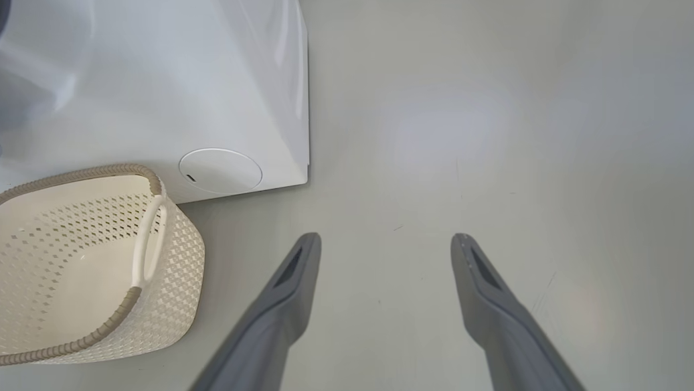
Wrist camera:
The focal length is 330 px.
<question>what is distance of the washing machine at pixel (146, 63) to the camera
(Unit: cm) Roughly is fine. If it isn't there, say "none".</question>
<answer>31 centimeters</answer>
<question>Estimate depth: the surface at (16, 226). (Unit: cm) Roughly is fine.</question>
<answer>46 centimeters</answer>
